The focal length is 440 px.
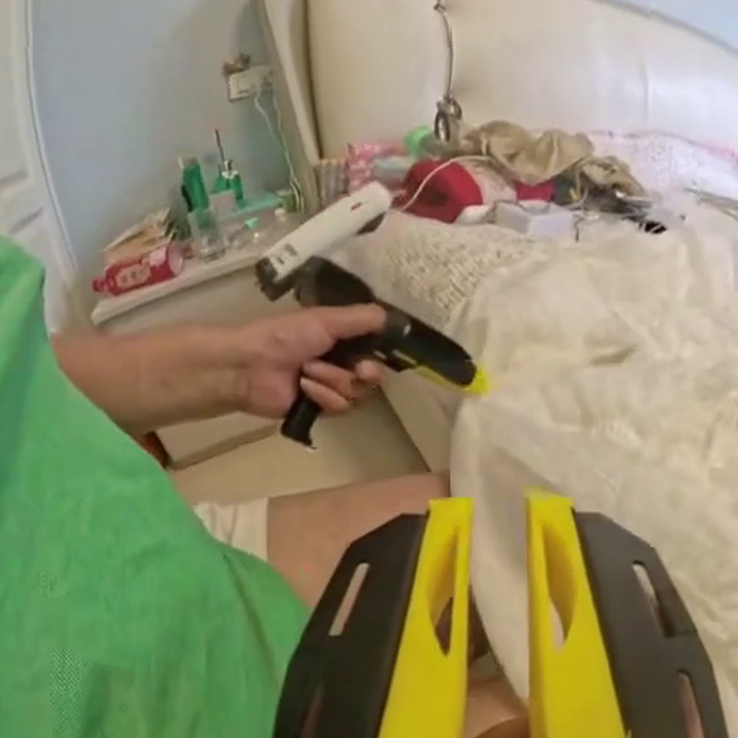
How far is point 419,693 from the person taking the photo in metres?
0.057

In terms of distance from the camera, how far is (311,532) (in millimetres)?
386

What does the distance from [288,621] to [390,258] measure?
2.427 ft

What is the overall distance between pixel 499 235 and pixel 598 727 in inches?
33.50

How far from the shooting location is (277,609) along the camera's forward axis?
11.13 inches

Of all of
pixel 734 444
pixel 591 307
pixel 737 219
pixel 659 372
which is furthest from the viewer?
pixel 737 219

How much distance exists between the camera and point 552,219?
85.0cm

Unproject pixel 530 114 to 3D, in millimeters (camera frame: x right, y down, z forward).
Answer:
(451, -866, 1315)

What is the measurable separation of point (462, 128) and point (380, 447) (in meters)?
0.922

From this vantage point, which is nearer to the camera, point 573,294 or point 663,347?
point 663,347

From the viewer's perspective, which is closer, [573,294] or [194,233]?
[573,294]

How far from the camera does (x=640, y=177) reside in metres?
1.312

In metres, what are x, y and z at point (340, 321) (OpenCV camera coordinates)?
(-0.022, -0.035, 0.336)

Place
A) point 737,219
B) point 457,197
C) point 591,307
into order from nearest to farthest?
point 591,307, point 457,197, point 737,219

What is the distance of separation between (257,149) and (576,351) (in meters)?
1.333

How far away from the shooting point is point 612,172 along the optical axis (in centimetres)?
97.1

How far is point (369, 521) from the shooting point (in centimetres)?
39.0

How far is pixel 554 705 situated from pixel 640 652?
0.063 feet

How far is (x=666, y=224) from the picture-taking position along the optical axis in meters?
0.873

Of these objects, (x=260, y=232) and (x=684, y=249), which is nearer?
(x=684, y=249)

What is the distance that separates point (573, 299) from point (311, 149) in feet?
3.402

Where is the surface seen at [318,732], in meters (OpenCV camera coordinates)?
(-0.012, 0.054, 0.054)

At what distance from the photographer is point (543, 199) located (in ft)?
3.109
